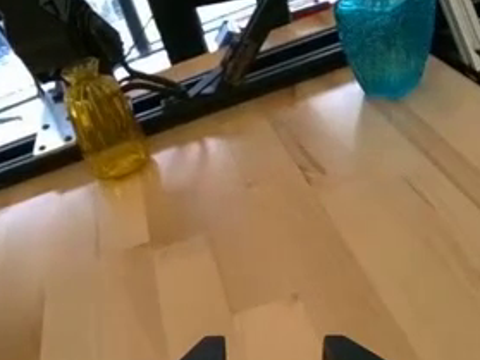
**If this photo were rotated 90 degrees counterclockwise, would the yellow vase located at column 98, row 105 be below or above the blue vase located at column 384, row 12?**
Below.

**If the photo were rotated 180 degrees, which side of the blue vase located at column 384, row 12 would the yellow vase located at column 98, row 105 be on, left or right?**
Right.

